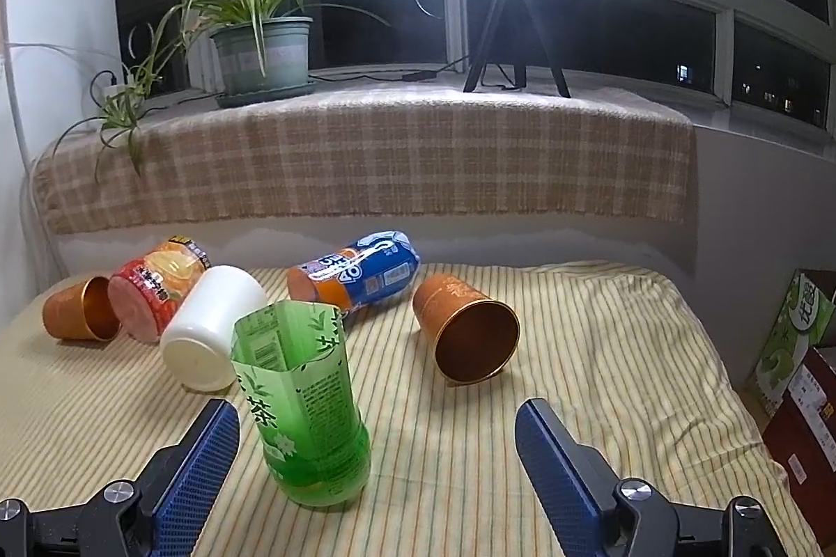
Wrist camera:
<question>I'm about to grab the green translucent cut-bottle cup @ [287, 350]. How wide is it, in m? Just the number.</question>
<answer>0.051</answer>
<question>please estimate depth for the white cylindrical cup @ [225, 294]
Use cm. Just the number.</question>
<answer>33.7</answer>
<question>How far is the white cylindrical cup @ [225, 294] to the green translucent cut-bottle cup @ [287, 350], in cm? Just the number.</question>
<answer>12.5</answer>
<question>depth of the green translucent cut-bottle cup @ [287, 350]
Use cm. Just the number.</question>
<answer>24.1</answer>
